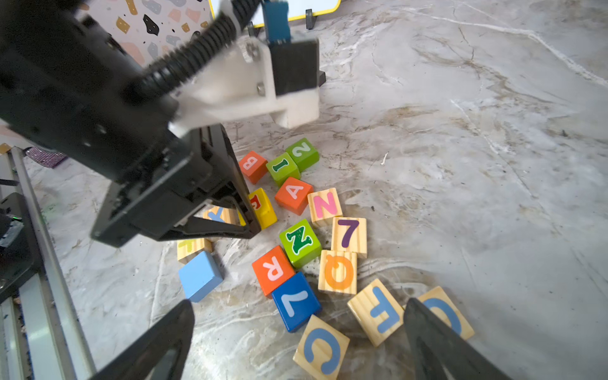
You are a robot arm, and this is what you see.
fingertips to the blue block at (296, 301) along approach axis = 4.7 centimetres
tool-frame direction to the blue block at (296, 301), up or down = down
